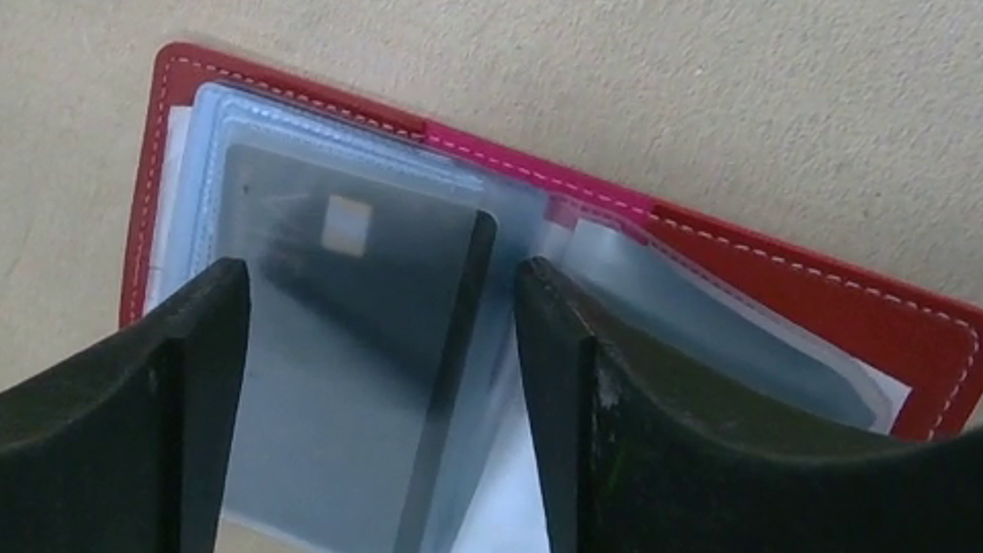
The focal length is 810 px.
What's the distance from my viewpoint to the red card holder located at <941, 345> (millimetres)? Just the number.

131

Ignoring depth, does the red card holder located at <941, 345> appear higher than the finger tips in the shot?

no

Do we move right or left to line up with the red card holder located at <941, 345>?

right

